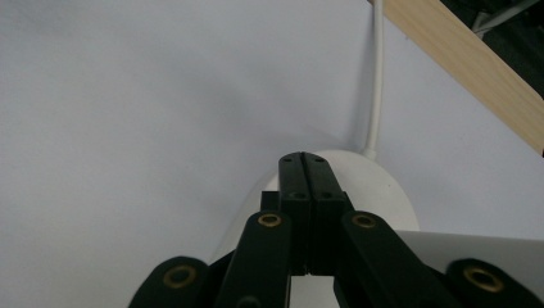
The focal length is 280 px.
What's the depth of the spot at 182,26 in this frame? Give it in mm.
166 mm.
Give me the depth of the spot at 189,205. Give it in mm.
147 mm.
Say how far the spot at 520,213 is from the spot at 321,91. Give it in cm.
19 cm.
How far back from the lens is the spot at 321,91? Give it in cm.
19 cm.
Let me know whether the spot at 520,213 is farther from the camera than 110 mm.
Yes.
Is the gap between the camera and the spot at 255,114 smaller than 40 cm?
Yes.
